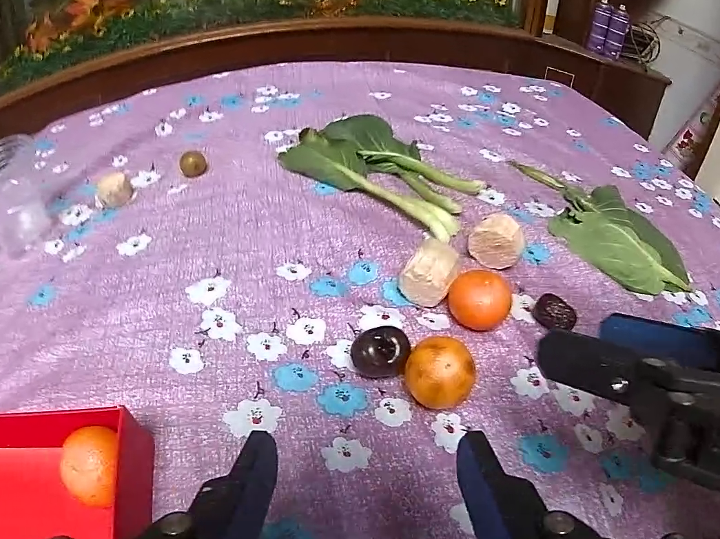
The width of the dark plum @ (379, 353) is 2.8 cm.
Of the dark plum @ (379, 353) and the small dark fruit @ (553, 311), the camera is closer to the dark plum.
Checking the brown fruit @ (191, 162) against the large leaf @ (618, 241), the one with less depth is the large leaf.
